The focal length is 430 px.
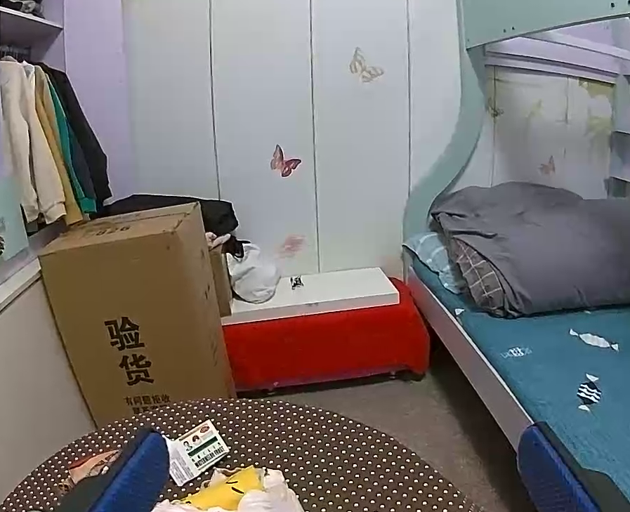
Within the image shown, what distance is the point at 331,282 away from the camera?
5.866ft

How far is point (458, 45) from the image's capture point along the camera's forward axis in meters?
1.642

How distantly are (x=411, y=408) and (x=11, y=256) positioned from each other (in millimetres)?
1478

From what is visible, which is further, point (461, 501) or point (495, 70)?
point (495, 70)

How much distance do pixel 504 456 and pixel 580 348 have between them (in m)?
0.458

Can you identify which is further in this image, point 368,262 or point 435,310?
point 368,262

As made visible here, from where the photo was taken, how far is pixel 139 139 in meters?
1.643

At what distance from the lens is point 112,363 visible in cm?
115.6

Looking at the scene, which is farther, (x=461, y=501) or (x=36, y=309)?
(x=36, y=309)

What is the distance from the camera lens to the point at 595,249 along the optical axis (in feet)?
4.133

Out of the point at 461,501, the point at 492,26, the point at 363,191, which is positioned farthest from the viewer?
the point at 363,191

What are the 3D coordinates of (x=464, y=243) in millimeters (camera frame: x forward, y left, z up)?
(1456, -522, 52)

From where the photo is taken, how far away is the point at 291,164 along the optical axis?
175.8 cm

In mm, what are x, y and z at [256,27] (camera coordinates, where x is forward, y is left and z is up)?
(1566, 245, 930)

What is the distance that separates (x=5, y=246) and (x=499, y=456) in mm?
1680

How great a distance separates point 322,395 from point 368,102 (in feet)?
3.984

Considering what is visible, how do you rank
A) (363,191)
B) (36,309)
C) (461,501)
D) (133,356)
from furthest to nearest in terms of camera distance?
(363,191)
(133,356)
(36,309)
(461,501)

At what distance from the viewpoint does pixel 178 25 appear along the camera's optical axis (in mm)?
1526

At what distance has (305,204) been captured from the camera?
1812 mm

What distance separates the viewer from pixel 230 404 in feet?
1.850

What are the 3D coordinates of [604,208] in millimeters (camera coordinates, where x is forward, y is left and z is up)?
(1377, -1091, 211)

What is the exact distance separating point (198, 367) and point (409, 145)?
122.5 cm

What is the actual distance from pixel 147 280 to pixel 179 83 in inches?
36.45
